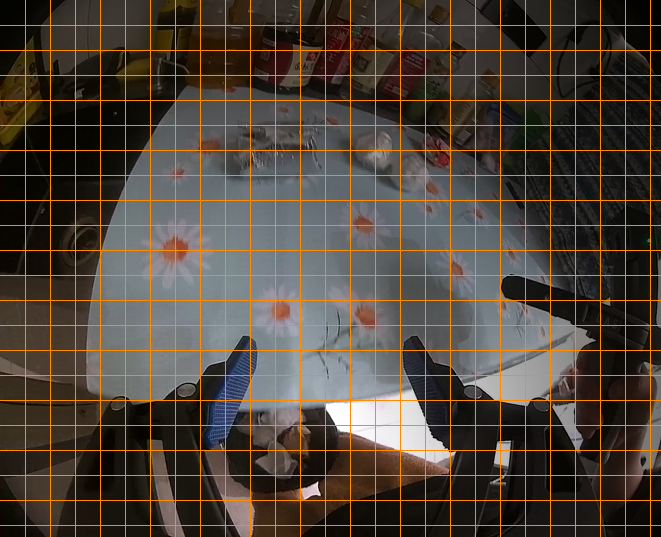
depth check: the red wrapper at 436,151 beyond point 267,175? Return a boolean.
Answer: True
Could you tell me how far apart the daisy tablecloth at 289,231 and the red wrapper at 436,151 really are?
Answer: 29.7 centimetres.
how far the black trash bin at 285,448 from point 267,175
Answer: 54.0 centimetres.
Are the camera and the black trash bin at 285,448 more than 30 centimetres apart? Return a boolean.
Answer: True
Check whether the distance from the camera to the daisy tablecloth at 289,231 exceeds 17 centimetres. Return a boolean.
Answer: True
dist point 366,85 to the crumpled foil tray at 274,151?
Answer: 26.8 centimetres.
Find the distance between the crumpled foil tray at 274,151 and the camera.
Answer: 20.7 centimetres.
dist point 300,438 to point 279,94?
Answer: 67.0 centimetres.
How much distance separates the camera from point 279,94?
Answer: 32.5 centimetres.
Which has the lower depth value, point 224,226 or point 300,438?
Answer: Point 224,226.
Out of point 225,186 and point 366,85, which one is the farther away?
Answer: Point 366,85.
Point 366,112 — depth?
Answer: 38.5 centimetres.
